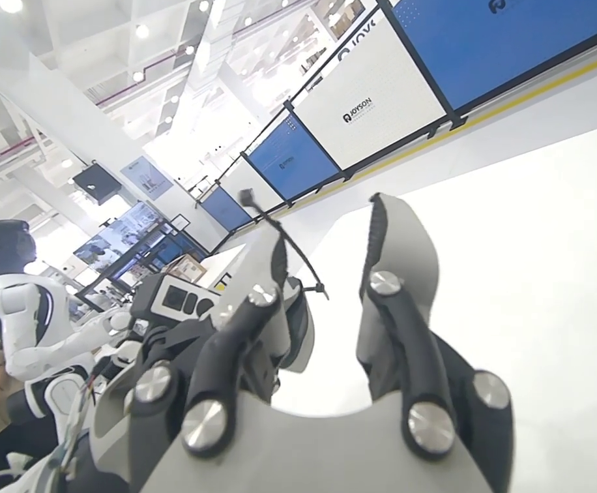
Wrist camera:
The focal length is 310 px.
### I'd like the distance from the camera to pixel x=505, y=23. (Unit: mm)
1665 mm

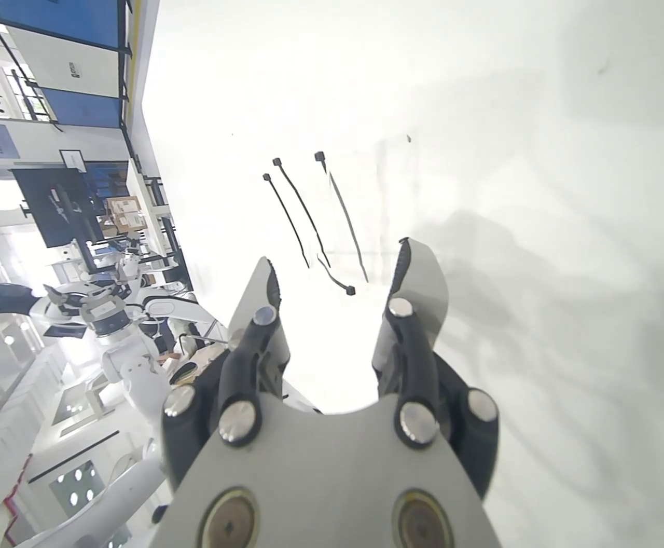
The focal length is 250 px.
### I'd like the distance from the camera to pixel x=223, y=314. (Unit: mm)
582 mm

